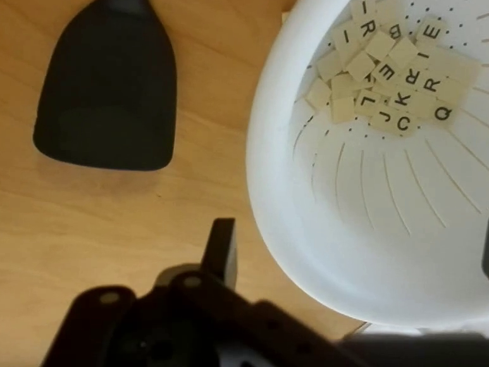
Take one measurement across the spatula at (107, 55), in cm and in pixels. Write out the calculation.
Actual size ≈ 8.0 cm
Endpoints: (53, 52), (174, 60)
Size in the image = √((174 − 53)² + (60 − 52)²) = 121 px
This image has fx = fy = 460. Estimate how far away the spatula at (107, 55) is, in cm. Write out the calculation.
Distance from the camera = focal length × actual size ÷ size in the image = 460 × 8.0 ÷ 121 = 30.4 cm
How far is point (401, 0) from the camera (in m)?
0.343
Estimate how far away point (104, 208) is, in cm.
40.4
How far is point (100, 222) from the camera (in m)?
0.410
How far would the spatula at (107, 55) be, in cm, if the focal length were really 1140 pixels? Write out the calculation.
Distance from the camera = focal length × actual size ÷ size in the image = 1140 × 8.0 ÷ 121 = 75.4 cm
